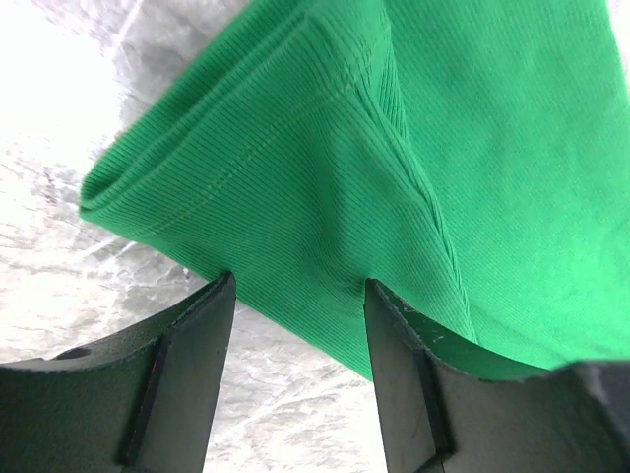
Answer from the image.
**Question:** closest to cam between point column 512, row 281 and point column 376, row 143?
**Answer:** Point column 376, row 143, it seems.

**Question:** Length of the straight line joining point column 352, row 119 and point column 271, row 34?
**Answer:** Roughly 35mm in a straight line.

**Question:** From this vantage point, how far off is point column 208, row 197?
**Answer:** Depth: 125mm.

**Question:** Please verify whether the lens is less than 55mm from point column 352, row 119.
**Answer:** no

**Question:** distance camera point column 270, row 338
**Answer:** Estimated at 184mm.

